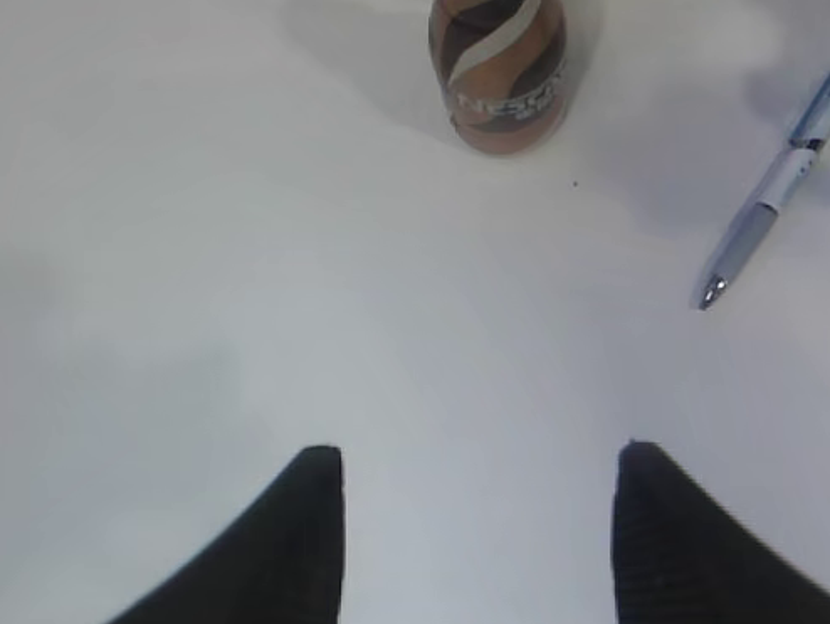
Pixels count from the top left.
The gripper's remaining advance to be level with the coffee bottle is 222 mm.
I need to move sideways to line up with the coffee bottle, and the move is 10 mm to the right.
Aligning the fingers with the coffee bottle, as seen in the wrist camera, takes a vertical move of 43 mm up.
